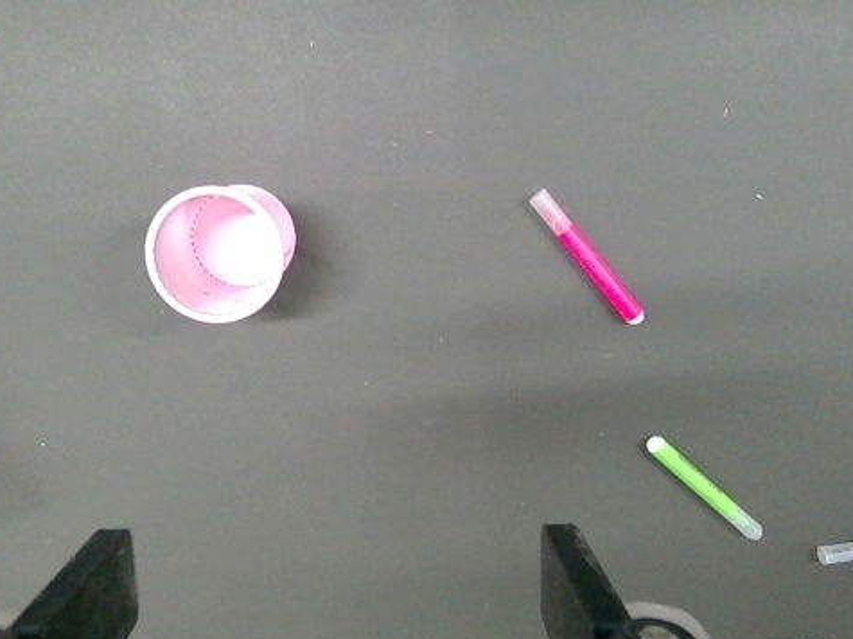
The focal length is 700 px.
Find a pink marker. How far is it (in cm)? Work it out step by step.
Pixel: (571, 237)
Edge pixels: (537, 193), (640, 322)
Apparent span = √((640 - 537)² + (322 - 193)²) = 165 px
True span ≈ 13.3 cm
Depth = focal length × true span / apparent span = 700 × 13.3 / 165 = 56.4 cm
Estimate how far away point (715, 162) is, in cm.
53.5
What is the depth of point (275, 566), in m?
0.611
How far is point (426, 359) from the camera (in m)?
0.570
